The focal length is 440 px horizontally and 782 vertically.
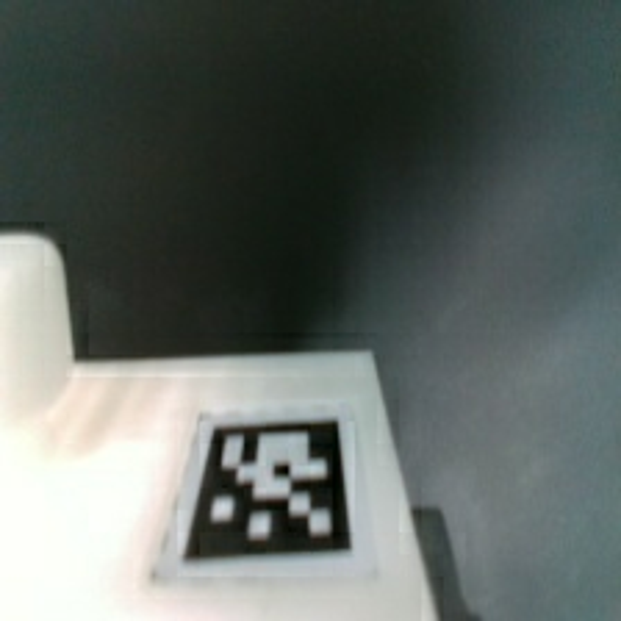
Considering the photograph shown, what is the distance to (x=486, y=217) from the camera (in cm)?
10.9

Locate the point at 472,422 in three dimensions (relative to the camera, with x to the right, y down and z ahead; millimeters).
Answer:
(42, 18, 118)

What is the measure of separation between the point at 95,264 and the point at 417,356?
0.263 feet

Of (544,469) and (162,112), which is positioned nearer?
(162,112)

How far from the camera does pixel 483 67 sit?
10.3cm

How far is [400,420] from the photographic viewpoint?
0.116 metres

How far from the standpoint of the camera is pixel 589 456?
12.2 centimetres

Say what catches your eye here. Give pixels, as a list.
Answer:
- blurred printed tag (273,486)
- tray (112,417)

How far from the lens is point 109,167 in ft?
0.331

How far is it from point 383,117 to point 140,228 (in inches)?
2.34

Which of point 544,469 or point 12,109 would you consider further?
point 544,469

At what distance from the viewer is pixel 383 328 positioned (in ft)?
0.367

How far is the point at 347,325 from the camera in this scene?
11.1cm

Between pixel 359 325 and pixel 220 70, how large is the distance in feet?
0.157

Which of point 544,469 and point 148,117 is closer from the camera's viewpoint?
point 148,117

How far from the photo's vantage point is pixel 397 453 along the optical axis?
0.118m

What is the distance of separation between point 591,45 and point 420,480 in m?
0.074

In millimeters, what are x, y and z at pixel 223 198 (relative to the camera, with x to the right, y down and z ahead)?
(-22, -14, 104)
